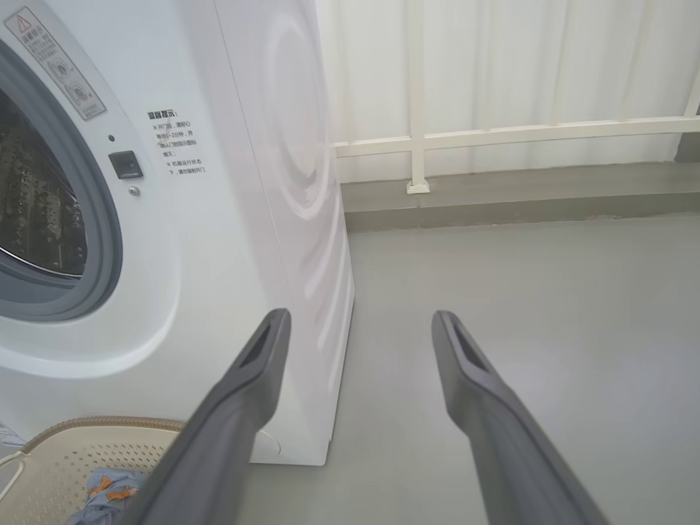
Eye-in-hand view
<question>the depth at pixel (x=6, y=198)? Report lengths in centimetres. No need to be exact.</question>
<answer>51 cm</answer>
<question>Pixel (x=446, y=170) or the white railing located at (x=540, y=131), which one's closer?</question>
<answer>the white railing located at (x=540, y=131)</answer>
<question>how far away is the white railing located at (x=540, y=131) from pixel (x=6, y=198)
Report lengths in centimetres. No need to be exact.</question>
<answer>127 cm</answer>
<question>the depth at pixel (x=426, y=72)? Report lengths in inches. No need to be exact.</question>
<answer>43 in</answer>
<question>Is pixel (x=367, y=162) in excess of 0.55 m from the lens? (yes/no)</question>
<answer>yes</answer>
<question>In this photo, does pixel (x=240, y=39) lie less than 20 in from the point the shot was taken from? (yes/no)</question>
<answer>yes</answer>
